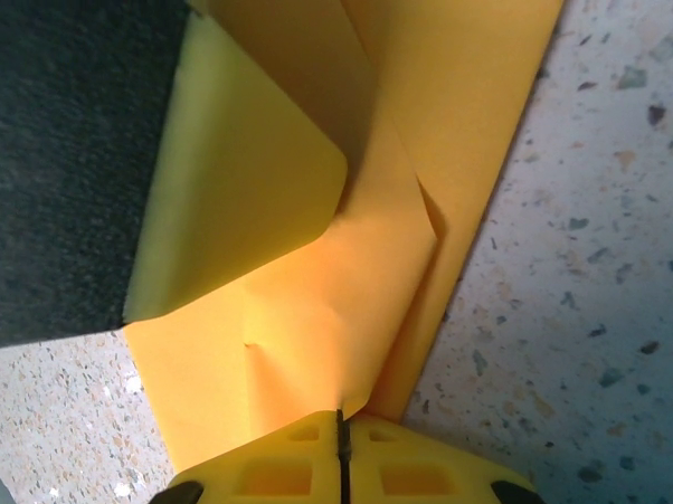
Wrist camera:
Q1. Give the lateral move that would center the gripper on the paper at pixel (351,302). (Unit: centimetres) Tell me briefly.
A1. Estimate: 0.1 centimetres right.

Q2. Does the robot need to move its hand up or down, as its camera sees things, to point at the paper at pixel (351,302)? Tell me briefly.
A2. The answer is up.

